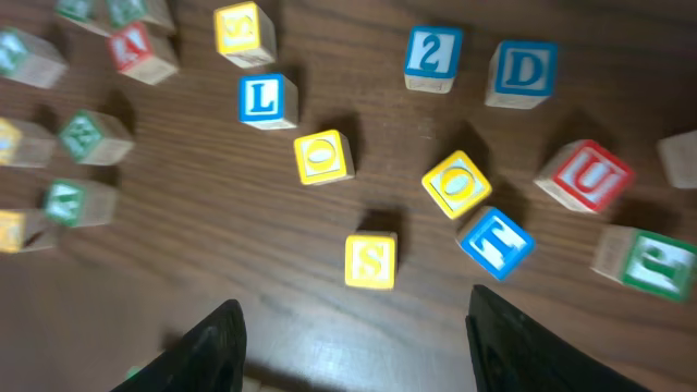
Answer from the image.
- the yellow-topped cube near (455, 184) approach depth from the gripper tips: 0.117m
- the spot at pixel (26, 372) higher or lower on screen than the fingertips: lower
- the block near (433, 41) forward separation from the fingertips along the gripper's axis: 0.154m
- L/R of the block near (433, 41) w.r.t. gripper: right
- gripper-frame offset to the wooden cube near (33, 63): left by 0.249m, up by 0.050m, forward by 0.223m
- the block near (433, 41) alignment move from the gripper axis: right by 0.051m, up by 0.067m
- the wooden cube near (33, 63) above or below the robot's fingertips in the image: above
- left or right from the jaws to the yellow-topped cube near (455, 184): right
